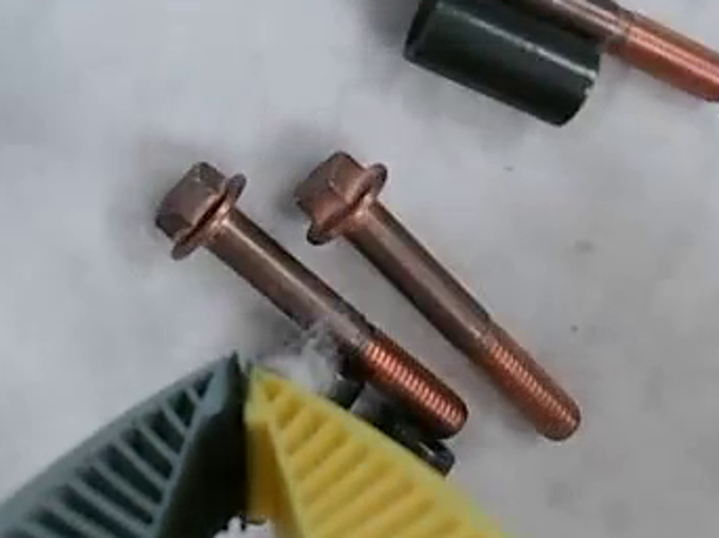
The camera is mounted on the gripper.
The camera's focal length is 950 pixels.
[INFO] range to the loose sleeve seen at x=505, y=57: 180 millimetres.
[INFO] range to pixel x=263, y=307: 196 millimetres.
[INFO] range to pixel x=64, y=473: 98 millimetres.
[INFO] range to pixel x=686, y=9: 199 millimetres.
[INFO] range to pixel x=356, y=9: 190 millimetres.
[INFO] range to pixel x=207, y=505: 107 millimetres.
